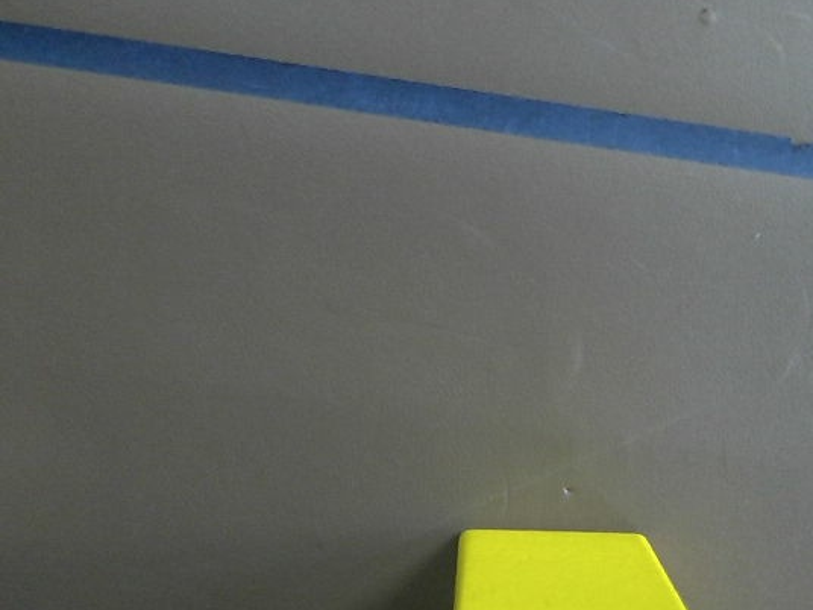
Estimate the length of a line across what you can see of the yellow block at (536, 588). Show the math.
Actual size ~ 4.8 cm
Endpoints: (455, 588), (672, 588)
Size in the image = 672 - 455 = 217 px
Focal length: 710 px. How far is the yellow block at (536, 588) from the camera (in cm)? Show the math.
Distance = focal length * actual size / size in the image = 710 * 4.8 / 217 = 15.7 cm
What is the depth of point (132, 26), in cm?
17.9
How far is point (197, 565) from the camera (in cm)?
18.6
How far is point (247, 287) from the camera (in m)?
0.183
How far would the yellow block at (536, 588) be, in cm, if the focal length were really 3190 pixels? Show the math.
Distance = focal length * actual size / size in the image = 3190 * 4.8 / 217 = 70.6 cm
